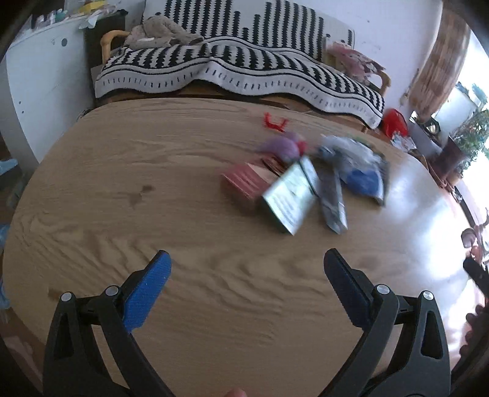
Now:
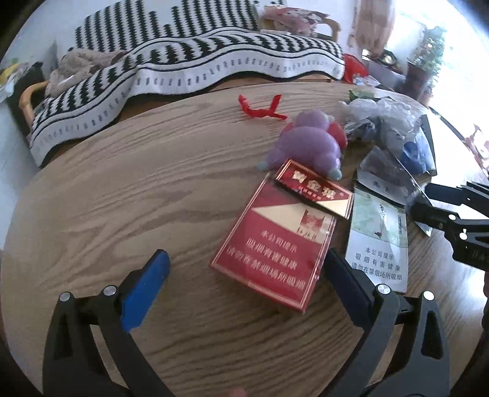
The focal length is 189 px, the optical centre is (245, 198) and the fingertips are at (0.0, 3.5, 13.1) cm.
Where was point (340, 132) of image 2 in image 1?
[305, 147]
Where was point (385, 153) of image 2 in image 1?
[336, 172]
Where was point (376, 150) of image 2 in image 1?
[333, 169]
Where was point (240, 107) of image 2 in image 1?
[264, 119]
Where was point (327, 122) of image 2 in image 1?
[298, 139]
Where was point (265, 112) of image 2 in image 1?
[277, 127]
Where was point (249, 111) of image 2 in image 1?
[267, 122]
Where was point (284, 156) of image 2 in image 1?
[267, 148]
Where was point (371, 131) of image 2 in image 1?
[330, 154]
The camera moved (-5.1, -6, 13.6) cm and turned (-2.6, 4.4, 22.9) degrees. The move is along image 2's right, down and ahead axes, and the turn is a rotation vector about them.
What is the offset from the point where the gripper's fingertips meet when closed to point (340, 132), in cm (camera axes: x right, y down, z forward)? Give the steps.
In image 1: (305, 147)
Lens distortion: too large to triangulate
Depth by eye ≈ 14.1 cm
Right of the camera ≈ 8.3 cm
Down from the camera ≈ -5.6 cm
From the fingertips = (right, down, depth) - fingertips = (8.3, -5.6, 14.1) - (0.0, 3.5, 13.1) = (8.3, -9.1, 1.0) cm
Between the fingers? no
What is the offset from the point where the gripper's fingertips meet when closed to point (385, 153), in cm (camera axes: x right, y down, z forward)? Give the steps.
In image 1: (336, 172)
Lens distortion: too large to triangulate
Depth by eye ≈ 15.1 cm
Right of the camera ≈ 14.5 cm
Down from the camera ≈ -4.6 cm
From the fingertips = (right, down, depth) - fingertips = (14.5, -4.6, 15.1) - (0.0, 3.5, 13.1) = (14.5, -8.1, 2.0) cm
Between the fingers? no
